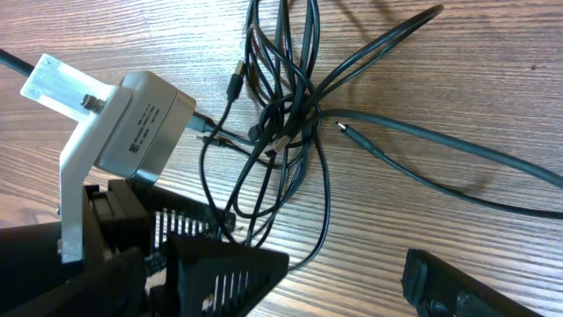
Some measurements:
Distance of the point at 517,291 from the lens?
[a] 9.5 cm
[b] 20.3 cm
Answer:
b
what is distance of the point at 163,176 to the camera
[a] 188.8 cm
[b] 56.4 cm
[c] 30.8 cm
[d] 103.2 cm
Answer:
c
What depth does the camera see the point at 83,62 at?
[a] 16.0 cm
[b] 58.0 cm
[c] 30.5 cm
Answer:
c
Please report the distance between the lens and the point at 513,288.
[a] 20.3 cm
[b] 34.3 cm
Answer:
a
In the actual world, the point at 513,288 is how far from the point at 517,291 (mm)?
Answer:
3 mm
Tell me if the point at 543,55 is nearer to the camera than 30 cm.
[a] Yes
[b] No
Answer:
a
